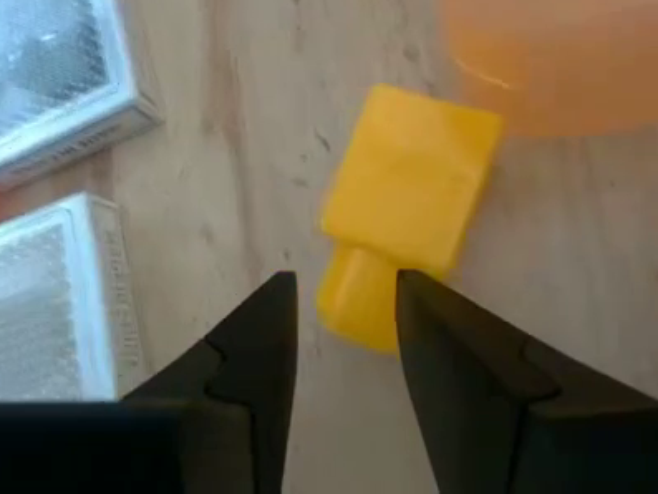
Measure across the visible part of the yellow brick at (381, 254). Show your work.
Actual size ≈ 5.8 cm
Edge pixels: (348, 340), (441, 101)
Apparent size = √((441 - 348)² + (340 - 101)²) = 256 px
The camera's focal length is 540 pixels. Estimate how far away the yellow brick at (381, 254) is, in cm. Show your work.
Distance from the camera = focal length × actual size / apparent size = 540 × 5.8 / 256 = 12.2 cm
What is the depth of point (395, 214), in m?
0.12
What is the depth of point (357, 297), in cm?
12.0
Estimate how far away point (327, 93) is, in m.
0.16
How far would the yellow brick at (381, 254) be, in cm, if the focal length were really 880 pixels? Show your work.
Distance from the camera = focal length × actual size / apparent size = 880 × 5.8 / 256 = 19.9 cm
